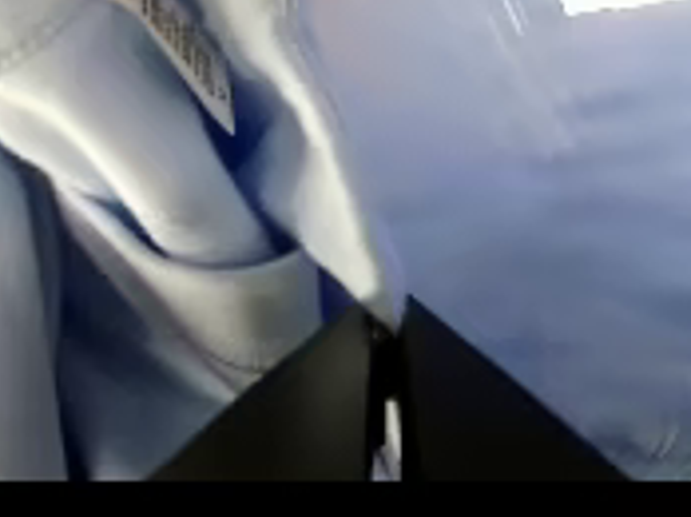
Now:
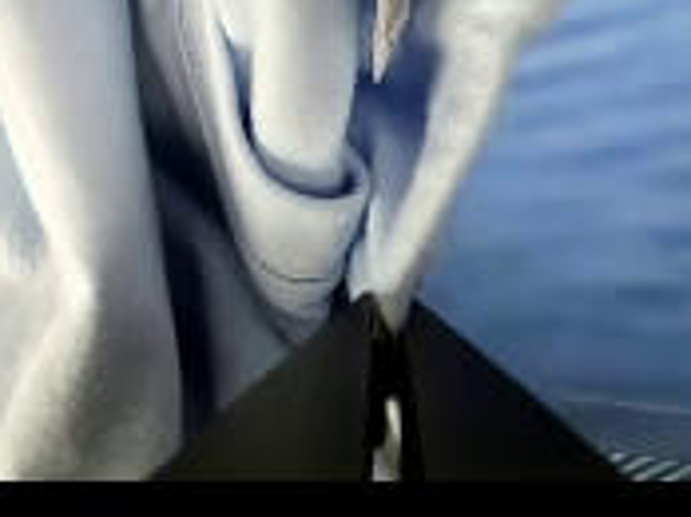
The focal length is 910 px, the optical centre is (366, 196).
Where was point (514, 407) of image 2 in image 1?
on the gripper
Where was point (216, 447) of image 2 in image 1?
on the gripper
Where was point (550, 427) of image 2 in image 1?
on the gripper
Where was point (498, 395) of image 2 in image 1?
on the gripper
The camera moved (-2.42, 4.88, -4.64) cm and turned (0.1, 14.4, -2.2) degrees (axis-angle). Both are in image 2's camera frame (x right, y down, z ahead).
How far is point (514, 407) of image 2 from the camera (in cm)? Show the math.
Match in image 1: it moves with the camera, so can't triangulate
Estimated depth: about 14.1 cm
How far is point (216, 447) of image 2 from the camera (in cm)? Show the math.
Match in image 1: it moves with the camera, so can't triangulate
Estimated depth: about 12.9 cm
